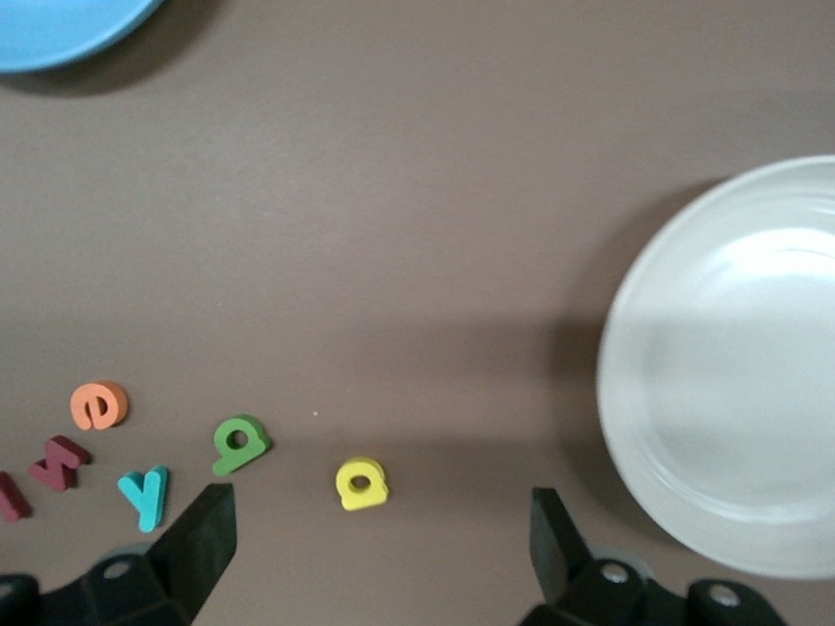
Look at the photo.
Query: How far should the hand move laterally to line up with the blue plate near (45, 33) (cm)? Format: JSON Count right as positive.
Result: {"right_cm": -16.5}
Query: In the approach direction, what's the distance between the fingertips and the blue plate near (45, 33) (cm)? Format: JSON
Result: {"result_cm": 9.5}
